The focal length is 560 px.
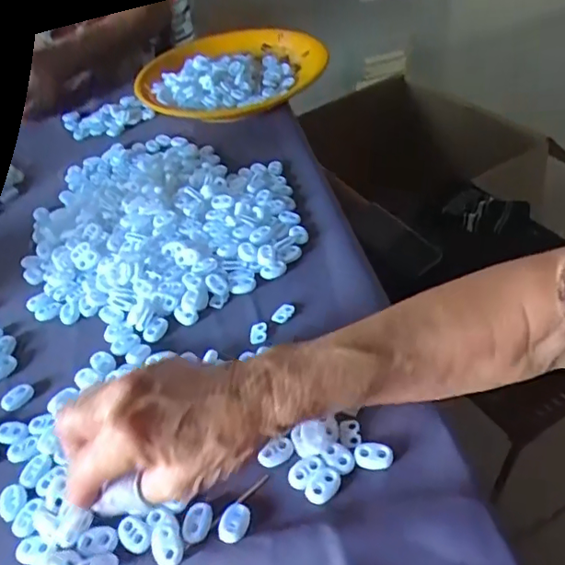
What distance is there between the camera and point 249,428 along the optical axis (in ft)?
0.889

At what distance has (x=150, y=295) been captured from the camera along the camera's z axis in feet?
1.465

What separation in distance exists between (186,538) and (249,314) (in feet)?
0.577

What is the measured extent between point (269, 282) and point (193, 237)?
86 millimetres

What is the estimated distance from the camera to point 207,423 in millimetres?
266

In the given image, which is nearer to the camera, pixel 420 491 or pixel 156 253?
pixel 420 491

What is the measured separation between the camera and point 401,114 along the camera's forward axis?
1081 millimetres

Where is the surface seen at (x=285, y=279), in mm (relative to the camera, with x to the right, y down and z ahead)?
(3, -3, 459)

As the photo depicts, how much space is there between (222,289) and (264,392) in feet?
0.611

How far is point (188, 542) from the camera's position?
30.6 centimetres

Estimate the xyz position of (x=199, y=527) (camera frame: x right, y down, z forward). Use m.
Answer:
(-0.046, 0.136, 0.311)

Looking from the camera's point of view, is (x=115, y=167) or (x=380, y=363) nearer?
(x=380, y=363)

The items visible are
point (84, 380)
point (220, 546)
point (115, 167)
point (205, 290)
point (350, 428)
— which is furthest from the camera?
point (115, 167)

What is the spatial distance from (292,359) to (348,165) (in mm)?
963

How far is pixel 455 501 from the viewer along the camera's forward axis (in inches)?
11.99

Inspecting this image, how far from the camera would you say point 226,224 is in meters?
0.500

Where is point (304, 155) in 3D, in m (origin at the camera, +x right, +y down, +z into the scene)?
(0.023, -0.135, 0.591)

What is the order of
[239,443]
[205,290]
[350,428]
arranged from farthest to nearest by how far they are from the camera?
[205,290], [350,428], [239,443]

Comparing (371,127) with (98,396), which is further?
(371,127)

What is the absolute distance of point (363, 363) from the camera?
286 mm

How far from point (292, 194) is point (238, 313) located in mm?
151

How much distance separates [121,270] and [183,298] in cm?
6.6

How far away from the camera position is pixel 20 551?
0.314 meters
